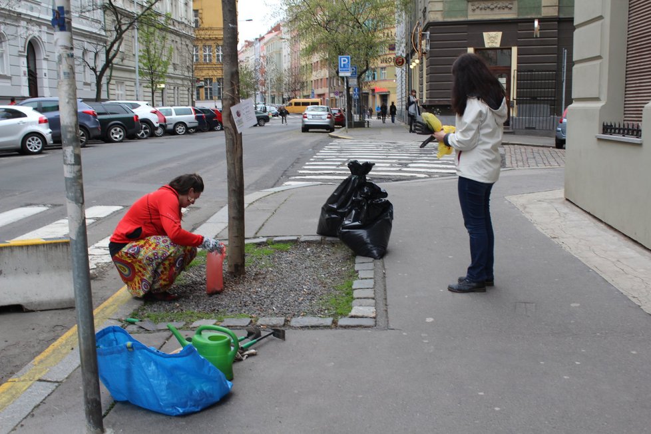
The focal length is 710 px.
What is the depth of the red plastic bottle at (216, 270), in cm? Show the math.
Edges: (215, 250), (213, 294)
Actual size: about 35.2 cm
Size in pixels = sqrt((215 - 213)^2 + (294 - 250)^2) = 44 px
Distance from the camera = focal length * actual size / size in pixels = 710 * 35.2 / 44 = 568.0 cm
